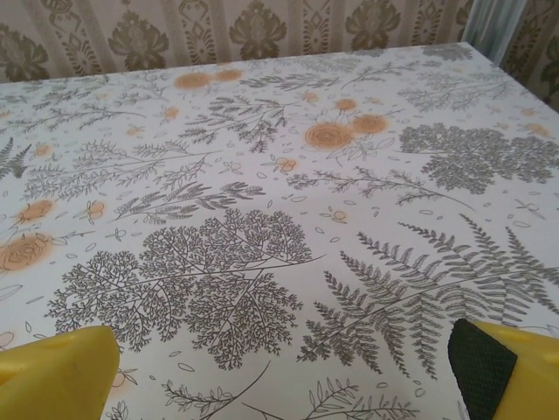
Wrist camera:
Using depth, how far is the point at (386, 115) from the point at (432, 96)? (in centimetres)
~6.2 cm
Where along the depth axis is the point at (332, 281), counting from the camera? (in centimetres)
~19.9 cm
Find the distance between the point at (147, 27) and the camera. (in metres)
~0.384 m
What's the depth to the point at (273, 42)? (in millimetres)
~413 mm
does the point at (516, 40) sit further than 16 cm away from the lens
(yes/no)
yes
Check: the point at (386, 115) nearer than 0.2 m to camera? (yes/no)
no
